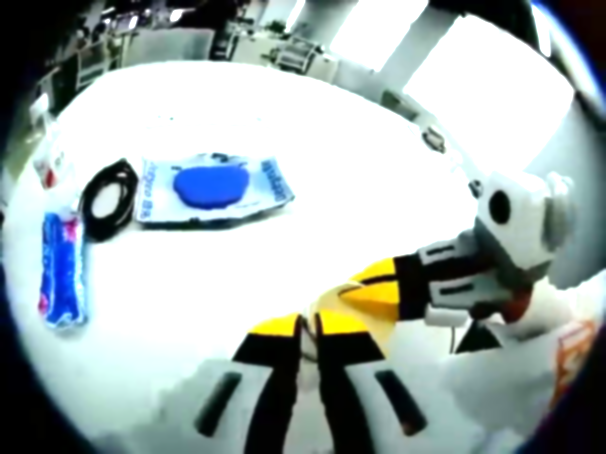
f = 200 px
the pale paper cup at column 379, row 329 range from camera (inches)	5.0
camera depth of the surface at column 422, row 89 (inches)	71.0
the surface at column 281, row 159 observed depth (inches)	13.6
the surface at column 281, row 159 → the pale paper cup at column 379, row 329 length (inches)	12.2
